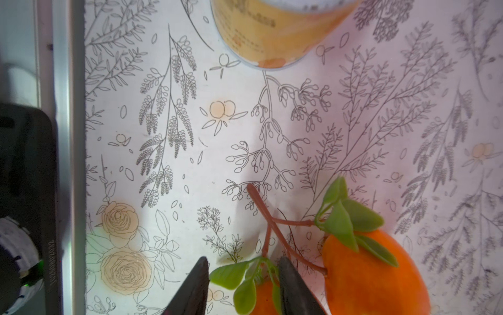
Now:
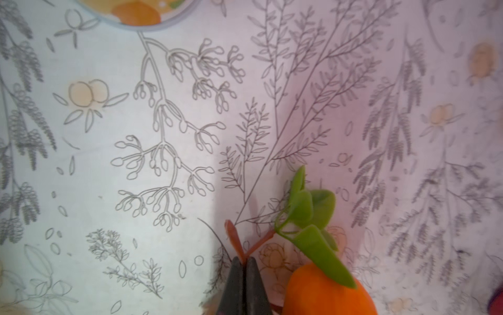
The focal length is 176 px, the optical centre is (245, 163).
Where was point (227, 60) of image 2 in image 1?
[319, 94]
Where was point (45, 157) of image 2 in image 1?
[185, 149]
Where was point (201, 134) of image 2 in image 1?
[291, 145]
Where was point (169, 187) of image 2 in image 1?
[261, 182]
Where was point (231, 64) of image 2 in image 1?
[322, 98]
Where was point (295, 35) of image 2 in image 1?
[372, 80]
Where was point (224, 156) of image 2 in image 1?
[305, 163]
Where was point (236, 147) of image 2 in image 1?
[315, 158]
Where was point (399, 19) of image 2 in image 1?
[455, 74]
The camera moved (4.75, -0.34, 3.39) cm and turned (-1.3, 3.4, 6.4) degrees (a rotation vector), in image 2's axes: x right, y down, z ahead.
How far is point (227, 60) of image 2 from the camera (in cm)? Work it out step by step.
In image 1: (319, 94)
Lens distortion: small, but non-square pixels can throw off triangulation
Depth by eye ≈ 8.8 cm
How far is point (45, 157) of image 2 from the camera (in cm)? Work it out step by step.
In image 1: (185, 149)
Lens distortion: small
Corrected for the turn = (185, 149) rotated by (1.3, -3.4, -6.4) degrees = (172, 152)
Disparity in x = 172 - 45 = 127 px
Pixels from centre = 172 - 245 = -73 px
Depth = (focal length × move right - pixels from centre × move ahead) / disparity = (176 × 4.75 - (-73) × 3.39) / 127 = (836 - (-247.47)) / 127 = 1083.47 / 127 = 8.5 cm
